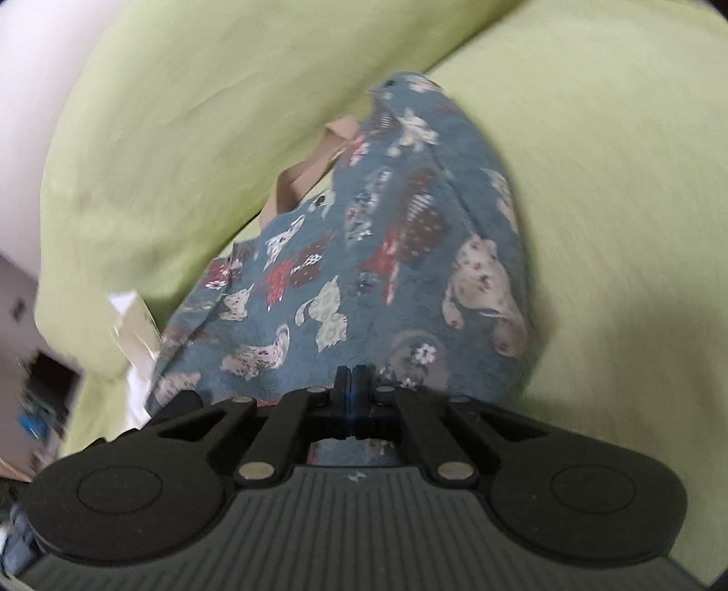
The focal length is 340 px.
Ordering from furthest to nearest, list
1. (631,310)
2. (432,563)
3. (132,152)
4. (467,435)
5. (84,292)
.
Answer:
(84,292)
(132,152)
(631,310)
(467,435)
(432,563)

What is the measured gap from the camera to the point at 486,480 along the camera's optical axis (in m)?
0.057

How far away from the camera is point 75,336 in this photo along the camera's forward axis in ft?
2.596

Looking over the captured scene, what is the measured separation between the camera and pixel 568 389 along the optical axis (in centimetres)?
12.0

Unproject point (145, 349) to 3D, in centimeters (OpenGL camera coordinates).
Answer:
(-34.1, -7.8, -44.8)

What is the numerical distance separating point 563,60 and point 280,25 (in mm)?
321

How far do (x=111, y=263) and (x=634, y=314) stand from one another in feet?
2.695

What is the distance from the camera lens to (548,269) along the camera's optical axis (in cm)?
15.3

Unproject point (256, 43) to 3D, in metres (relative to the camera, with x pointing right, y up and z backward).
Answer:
(-0.135, 0.321, -0.322)

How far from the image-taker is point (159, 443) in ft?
0.198

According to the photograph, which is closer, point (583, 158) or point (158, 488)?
point (158, 488)

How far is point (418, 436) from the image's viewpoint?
72 mm

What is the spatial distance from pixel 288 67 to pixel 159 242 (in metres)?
0.404

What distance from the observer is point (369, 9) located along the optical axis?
29.6 cm

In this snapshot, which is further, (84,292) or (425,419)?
(84,292)

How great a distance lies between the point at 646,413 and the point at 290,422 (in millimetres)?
127

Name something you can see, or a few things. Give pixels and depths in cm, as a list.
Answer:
- seat cushion (614, 205): 13.8 cm
- back cushion (205, 114): 38.8 cm

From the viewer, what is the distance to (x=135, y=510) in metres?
0.040
